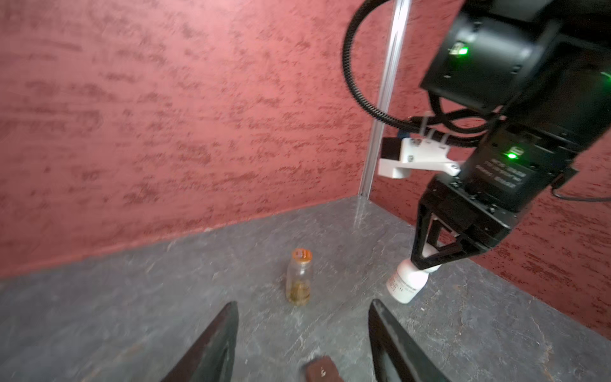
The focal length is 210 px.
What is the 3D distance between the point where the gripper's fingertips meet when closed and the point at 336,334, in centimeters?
33.4

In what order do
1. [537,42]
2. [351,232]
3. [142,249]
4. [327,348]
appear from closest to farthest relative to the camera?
[537,42], [327,348], [142,249], [351,232]

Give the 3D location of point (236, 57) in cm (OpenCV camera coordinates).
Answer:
(-15.4, -28.5, 49.6)

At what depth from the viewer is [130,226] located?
1.680 feet

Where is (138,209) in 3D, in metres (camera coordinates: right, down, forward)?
(-0.389, 0.044, 0.507)

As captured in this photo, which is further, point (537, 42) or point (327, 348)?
point (327, 348)

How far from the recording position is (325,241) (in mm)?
598

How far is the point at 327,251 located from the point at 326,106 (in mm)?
415

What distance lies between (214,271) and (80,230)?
30.1 centimetres

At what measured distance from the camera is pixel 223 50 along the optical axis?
1.562 ft

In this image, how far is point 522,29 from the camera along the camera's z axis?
141 mm

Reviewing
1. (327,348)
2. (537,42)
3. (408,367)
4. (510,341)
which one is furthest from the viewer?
(510,341)

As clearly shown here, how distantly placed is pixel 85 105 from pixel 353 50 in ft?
2.19

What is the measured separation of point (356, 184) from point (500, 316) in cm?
57.1

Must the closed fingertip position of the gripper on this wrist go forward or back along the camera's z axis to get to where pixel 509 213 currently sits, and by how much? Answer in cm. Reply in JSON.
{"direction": "forward", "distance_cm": 8.1}

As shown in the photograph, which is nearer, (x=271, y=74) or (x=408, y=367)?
(x=408, y=367)

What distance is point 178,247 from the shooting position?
1.699ft

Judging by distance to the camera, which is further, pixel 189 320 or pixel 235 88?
pixel 235 88

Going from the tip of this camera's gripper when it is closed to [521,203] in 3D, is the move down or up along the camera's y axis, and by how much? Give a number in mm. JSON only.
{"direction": "up", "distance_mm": 41}

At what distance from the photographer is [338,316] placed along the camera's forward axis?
0.40 metres

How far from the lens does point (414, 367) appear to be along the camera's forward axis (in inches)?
2.39

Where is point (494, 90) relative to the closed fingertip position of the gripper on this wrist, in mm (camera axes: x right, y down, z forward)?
(137, -116, 58)

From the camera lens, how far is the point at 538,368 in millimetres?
351

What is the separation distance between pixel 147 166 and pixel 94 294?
0.809 ft

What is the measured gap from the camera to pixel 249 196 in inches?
25.75

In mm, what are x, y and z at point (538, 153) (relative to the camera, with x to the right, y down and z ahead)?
(172, -24, 156)

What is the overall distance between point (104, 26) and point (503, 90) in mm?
567
